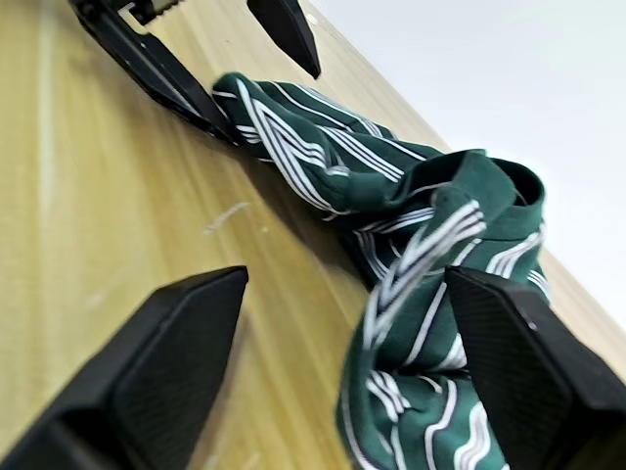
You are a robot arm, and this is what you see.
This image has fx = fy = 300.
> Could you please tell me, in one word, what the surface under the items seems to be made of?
Wood.
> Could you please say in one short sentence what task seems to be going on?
Grippers seem to be handling a striped green cloth, perhaps to fold or straighten it.
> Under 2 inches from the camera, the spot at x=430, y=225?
Nope.
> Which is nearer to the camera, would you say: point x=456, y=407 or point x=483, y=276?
point x=483, y=276
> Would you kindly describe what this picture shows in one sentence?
A crumpled dark green cloth with white stripes lies on a light wooden surface, with black gripper fingers in the foreground and another black gripper-like device near the cloth's far end.
